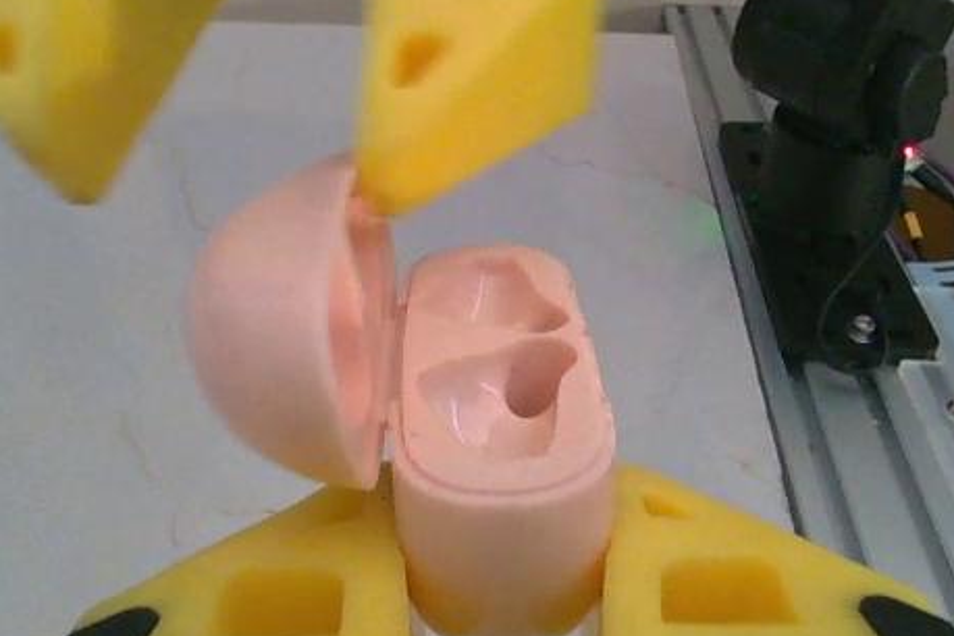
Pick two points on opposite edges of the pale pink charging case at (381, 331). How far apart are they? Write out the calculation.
Actual span ≈ 4.4 cm
Edges: (250, 202), (604, 551)
Apparent span = √((604 − 250)² + (551 − 202)²) = 497 px
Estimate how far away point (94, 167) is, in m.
0.100
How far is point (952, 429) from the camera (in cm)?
33.6
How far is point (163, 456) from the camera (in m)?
0.324
